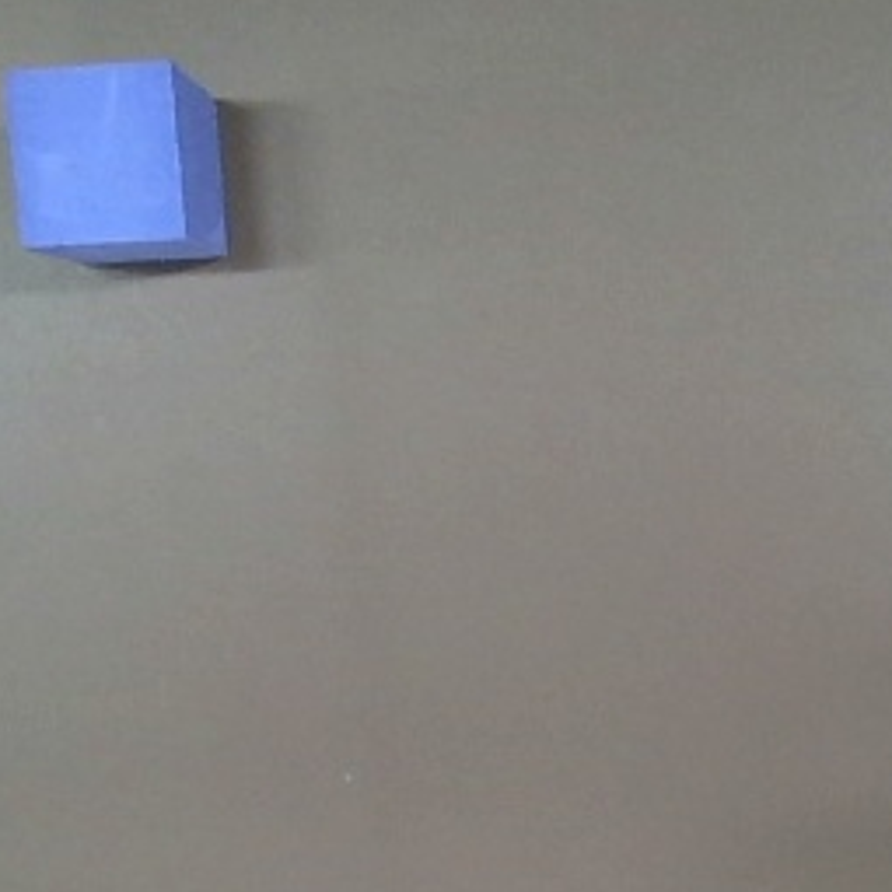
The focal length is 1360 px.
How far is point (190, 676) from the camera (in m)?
0.56
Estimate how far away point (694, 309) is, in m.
0.53
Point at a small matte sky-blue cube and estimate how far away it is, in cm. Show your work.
Position in the image: (120, 173)
Endpoints: (14, 169), (217, 157)
Size in pixels = √((217 − 14)² + (169 − 157)²) = 203 px
Physical size ≈ 7.2 cm
Distance from the camera = focal length × physical size / size in pixels = 1360 × 7.2 / 203 = 48.2 cm
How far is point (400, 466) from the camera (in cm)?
54.4
